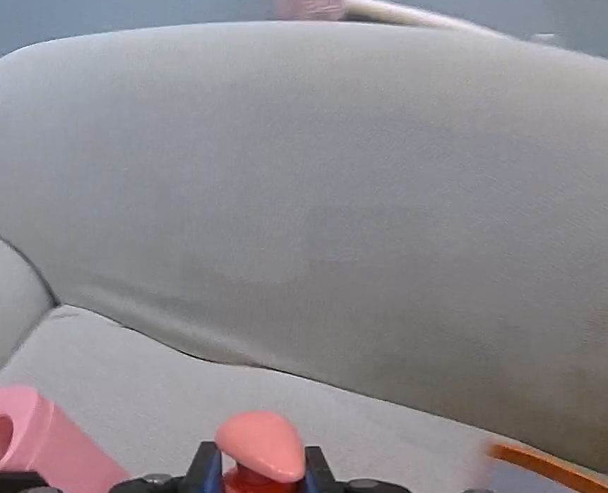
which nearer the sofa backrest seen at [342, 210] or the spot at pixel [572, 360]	the spot at pixel [572, 360]
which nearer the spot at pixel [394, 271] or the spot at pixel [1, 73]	the spot at pixel [394, 271]
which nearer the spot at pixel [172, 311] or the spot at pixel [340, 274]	the spot at pixel [340, 274]
